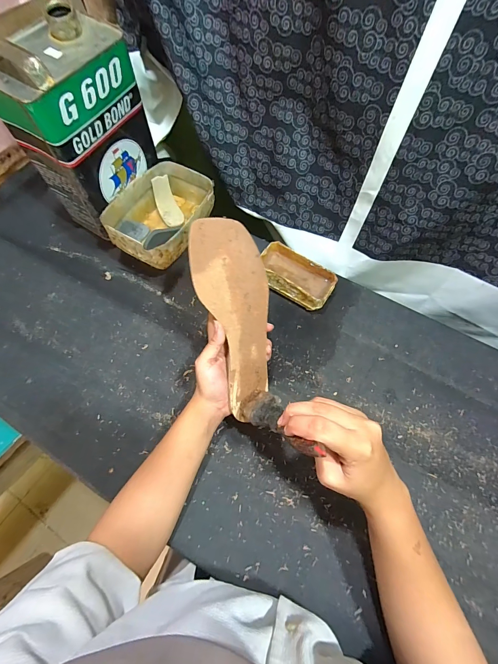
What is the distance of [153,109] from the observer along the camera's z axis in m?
0.621

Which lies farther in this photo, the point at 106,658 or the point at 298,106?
the point at 298,106

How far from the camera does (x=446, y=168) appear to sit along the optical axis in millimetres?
447

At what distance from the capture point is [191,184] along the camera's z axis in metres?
0.549

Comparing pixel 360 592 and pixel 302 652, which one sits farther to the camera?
pixel 360 592

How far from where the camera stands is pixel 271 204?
60.9cm

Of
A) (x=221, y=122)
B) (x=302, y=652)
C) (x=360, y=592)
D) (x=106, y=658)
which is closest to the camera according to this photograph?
(x=106, y=658)

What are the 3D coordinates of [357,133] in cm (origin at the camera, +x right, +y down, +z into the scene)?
(16.5, -30.2, 46.5)

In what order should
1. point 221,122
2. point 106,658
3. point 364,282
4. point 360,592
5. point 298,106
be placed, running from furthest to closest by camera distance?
point 364,282 > point 221,122 > point 298,106 > point 360,592 > point 106,658

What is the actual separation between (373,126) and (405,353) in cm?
34.0

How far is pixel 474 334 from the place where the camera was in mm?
709

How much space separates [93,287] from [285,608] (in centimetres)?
49.6

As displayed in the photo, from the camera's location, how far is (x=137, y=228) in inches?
20.76

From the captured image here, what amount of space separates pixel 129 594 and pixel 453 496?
1.288 ft

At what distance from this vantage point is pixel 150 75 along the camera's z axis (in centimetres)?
55.3

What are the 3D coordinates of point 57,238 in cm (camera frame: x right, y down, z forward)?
(-36.0, -17.6, 57.3)

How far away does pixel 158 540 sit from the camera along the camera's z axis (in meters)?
0.331

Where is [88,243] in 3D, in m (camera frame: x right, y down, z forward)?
(-0.307, -0.170, 0.584)

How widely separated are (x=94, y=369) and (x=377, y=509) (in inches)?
15.58

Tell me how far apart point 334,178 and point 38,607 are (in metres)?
0.658

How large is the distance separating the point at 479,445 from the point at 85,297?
0.646 meters

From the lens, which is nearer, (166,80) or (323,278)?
(323,278)

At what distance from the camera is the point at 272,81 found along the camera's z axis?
48.8cm
